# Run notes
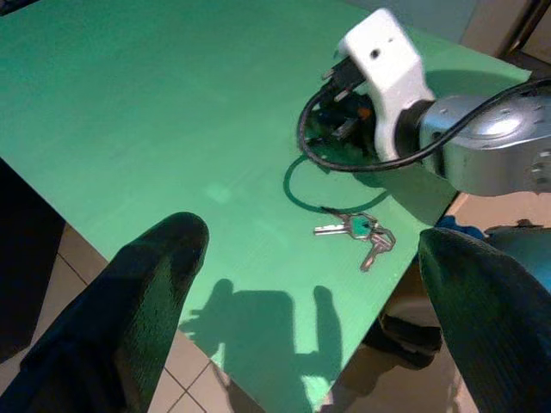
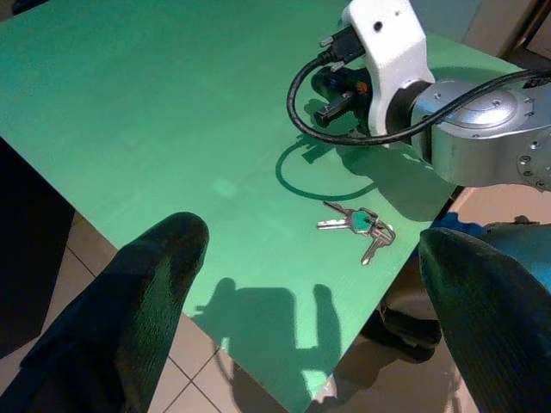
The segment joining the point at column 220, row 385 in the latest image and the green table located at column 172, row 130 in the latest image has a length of 58.9 cm.
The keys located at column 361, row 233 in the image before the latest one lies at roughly 29.3 cm from the camera.
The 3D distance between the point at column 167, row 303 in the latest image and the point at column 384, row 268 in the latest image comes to 23.9 cm.
